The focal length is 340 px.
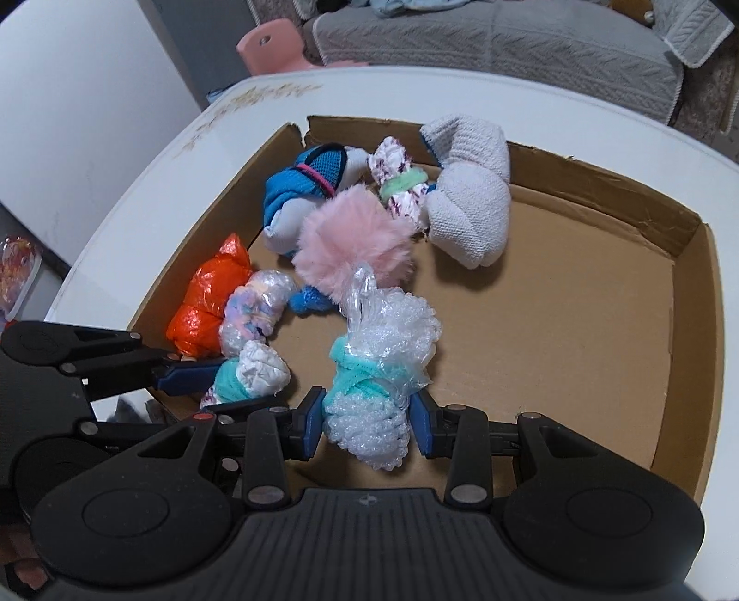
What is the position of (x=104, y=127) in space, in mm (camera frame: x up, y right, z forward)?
(638, -897, 763)

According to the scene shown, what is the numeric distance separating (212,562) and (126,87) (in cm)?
137.2

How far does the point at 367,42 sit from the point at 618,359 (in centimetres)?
111.2

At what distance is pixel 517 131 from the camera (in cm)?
26.0

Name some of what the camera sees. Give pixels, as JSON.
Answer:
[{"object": "teal band", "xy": [384, 365]}]

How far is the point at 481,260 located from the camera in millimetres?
165

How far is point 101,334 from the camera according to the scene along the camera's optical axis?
0.507 ft

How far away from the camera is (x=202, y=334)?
0.190 m

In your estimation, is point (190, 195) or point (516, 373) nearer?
point (516, 373)

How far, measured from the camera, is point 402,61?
843 millimetres

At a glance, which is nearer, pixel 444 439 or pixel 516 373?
pixel 444 439

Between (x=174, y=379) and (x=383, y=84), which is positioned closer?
(x=174, y=379)

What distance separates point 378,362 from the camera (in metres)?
0.124

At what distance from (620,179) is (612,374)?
0.392 ft

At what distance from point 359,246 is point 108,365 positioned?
142mm

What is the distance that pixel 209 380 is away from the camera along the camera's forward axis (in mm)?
178

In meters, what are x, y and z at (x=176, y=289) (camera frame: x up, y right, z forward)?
(0.018, -0.128, 0.202)

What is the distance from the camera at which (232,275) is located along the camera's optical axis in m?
0.204
